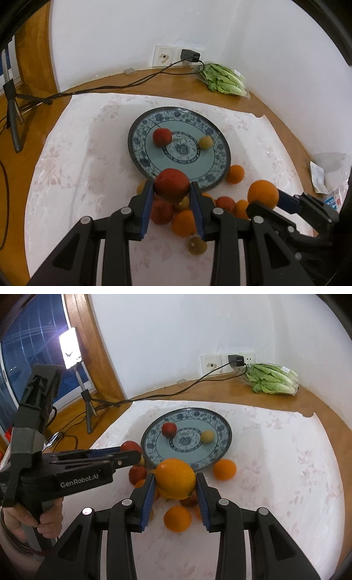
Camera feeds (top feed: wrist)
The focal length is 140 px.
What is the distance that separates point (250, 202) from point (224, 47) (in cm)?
75.4

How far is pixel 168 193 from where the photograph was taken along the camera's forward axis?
0.107 m

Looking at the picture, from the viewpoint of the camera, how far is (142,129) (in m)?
0.226

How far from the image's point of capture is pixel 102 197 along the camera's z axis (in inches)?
5.87

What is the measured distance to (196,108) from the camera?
0.327m

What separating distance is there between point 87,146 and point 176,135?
6.08 inches

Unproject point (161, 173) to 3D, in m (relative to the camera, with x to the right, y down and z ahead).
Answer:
(-0.013, 0.026, 0.115)

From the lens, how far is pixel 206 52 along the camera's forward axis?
538 mm

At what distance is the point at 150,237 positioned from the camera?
134mm

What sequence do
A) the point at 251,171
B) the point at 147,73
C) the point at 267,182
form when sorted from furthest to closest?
the point at 147,73 > the point at 251,171 > the point at 267,182

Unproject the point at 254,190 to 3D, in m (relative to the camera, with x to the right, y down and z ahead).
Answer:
(0.074, 0.043, 0.107)

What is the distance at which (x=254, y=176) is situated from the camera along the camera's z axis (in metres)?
0.237

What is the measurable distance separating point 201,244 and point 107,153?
0.183 meters

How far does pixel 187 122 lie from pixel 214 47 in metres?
0.529

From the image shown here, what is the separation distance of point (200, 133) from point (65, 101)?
32.9 centimetres

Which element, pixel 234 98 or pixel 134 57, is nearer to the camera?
pixel 134 57

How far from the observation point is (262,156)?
0.917ft

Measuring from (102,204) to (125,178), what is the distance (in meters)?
0.049

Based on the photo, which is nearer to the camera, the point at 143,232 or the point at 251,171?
the point at 143,232

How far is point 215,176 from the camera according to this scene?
0.665 feet

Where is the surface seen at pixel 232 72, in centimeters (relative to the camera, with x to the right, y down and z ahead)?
(22.5, -28.0, 45.5)

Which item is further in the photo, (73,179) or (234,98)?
(234,98)

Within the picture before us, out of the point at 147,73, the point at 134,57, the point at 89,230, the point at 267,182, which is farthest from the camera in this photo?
the point at 147,73
